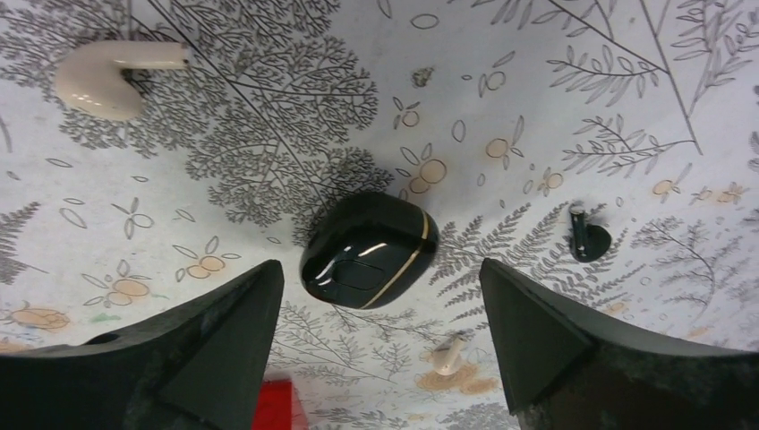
Input: Does the black earbud at (592, 237) appear on the left or right relative to the tool tip?
Output: right
Input: Quick check: fingertips to the black earbud at (592, 237), along the approach axis, how far, in cm?
Output: 2.4 centimeters
Input: State whether the cream earbud at (93, 89) appears left or right of the gripper.
Output: left
Input: In this image, is the glossy black charging case at (372, 244) less than 4 centimeters from the tips of the fingers? Answer yes or no.
Output: yes
